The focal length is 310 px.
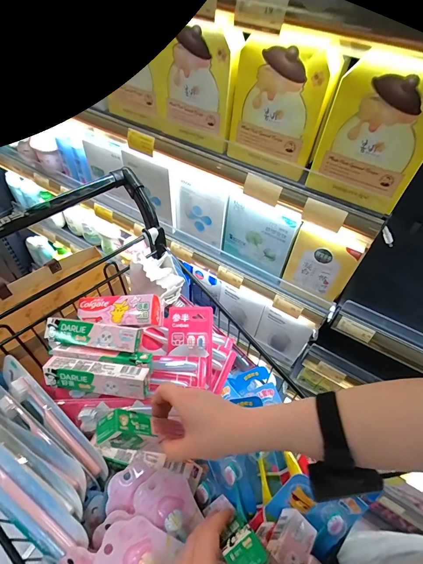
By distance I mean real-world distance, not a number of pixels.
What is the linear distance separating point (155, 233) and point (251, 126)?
25.7cm

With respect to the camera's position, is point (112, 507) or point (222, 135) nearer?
point (112, 507)

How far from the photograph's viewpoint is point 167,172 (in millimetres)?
647

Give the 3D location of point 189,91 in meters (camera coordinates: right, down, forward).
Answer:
(-0.035, -0.308, 0.498)

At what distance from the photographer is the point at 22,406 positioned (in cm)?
45.0

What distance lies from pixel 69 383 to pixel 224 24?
535 mm

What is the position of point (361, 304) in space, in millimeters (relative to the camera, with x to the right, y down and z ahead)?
(295, 45, 607)

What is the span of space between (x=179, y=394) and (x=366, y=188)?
38.5cm

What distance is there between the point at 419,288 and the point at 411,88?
485 mm

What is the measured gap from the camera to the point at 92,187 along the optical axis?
558mm

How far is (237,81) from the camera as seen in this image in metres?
0.449

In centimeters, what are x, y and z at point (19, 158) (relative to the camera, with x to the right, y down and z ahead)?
(-62.6, -40.3, 100.1)

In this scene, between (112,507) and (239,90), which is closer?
(112,507)

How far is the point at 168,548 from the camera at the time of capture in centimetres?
34.4

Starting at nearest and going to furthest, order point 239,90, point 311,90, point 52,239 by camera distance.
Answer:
1. point 311,90
2. point 239,90
3. point 52,239

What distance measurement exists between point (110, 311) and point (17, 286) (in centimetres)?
27.9

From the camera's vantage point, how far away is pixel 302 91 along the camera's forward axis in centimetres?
41.0

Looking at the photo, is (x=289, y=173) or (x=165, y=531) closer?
(x=165, y=531)

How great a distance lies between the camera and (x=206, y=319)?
526 mm

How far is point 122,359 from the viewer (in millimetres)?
450

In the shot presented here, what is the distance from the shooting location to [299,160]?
1.568 feet

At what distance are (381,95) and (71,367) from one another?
53.9cm

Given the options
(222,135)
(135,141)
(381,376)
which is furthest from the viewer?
(381,376)
